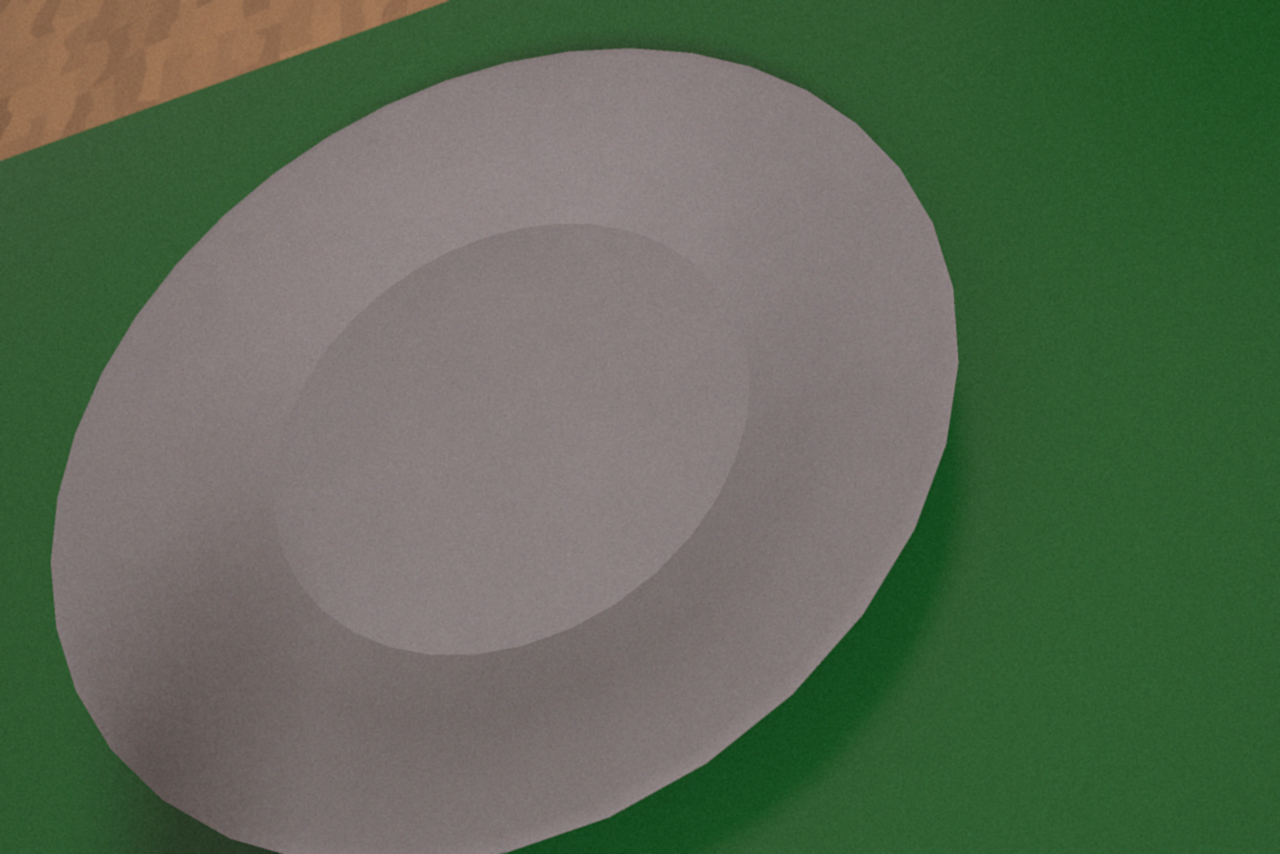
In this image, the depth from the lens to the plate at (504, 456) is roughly 9.5 in.
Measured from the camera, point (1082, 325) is 8.8 in away.
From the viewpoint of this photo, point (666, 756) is 7.0 in away.
